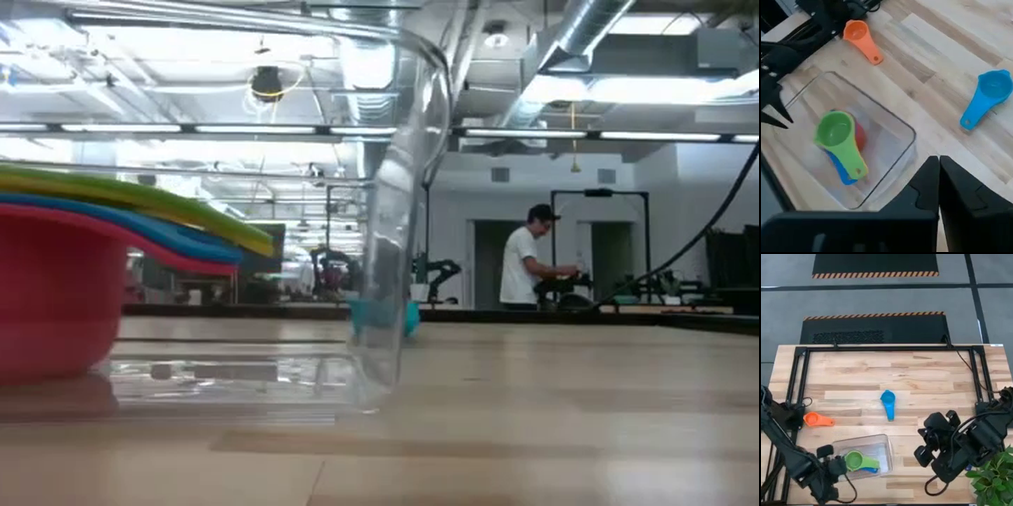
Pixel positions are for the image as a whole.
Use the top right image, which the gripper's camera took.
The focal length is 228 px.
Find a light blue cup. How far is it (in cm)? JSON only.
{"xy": [989, 94], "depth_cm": 44.4}
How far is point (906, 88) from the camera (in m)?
0.509
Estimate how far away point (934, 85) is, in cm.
50.1
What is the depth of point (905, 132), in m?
0.468
